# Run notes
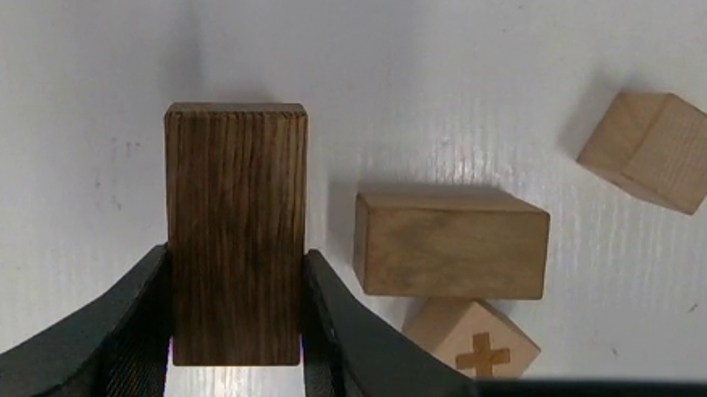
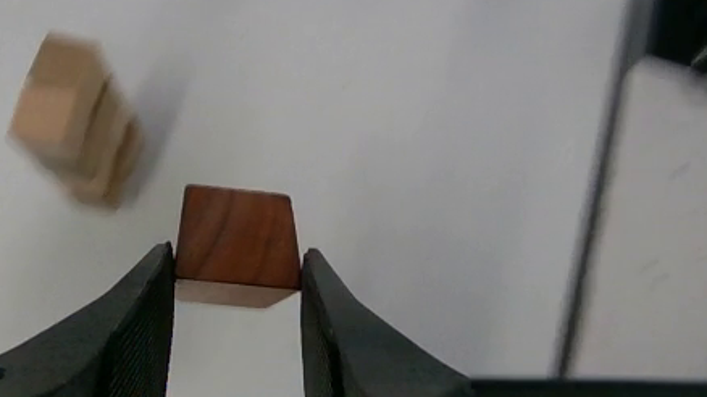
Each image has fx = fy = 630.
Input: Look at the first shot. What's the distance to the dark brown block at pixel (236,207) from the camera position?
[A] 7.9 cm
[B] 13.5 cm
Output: [B]
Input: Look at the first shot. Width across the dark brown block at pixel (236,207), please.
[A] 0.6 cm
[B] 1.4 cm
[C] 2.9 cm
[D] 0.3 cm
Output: [C]
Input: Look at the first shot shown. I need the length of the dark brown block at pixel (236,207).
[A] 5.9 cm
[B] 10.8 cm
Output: [A]
